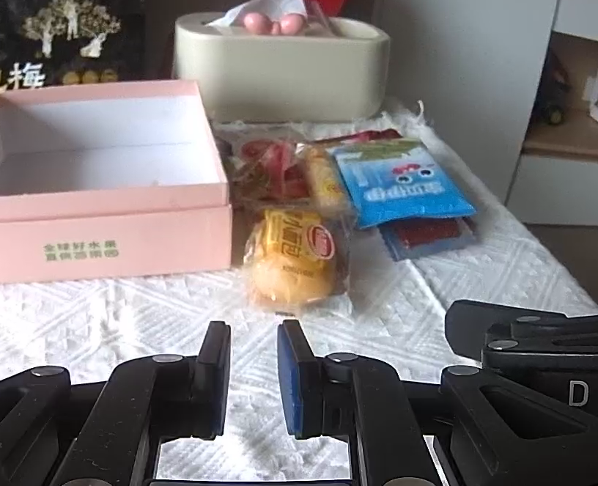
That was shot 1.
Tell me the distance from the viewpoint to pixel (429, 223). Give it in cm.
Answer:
42.5 cm
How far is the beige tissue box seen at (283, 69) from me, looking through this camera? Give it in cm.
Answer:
55.4 cm
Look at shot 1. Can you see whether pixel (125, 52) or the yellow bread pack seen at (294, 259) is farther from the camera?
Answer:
Pixel (125, 52)
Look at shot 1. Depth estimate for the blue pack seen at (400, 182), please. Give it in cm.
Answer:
43.8 cm
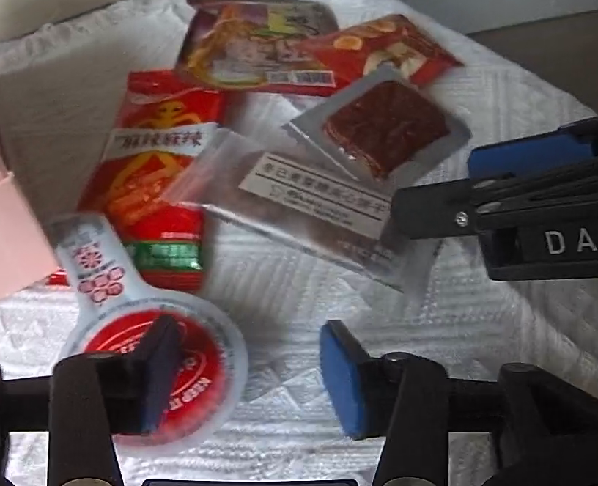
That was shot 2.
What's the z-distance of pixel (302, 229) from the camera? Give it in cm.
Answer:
20.4 cm
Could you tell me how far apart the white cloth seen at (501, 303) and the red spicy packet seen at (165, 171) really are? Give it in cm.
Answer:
14.6 cm
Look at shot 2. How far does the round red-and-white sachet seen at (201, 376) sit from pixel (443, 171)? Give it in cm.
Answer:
14.2 cm
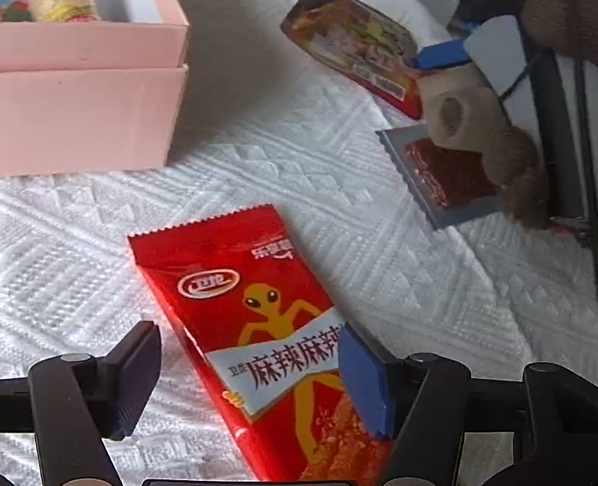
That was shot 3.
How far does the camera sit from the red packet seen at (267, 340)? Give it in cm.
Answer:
17.6 cm
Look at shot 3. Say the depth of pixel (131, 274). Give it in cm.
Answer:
18.5 cm
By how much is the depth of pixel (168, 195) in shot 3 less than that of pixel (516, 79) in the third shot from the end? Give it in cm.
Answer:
99.7 cm
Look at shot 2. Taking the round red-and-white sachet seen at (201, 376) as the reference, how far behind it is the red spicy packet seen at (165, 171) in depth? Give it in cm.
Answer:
7.2 cm
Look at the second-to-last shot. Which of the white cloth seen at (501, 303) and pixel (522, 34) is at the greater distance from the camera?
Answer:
Pixel (522, 34)
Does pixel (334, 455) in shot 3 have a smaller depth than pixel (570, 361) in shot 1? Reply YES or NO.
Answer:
NO
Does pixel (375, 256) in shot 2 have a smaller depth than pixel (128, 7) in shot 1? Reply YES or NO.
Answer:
YES
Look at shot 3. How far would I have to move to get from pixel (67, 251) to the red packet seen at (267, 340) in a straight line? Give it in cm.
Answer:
7.6 cm
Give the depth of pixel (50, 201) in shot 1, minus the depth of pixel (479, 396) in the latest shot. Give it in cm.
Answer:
21.6 cm
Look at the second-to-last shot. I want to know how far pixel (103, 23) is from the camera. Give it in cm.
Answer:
35.3 cm
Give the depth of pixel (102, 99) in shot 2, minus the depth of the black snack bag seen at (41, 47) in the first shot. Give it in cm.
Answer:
-20.3 cm
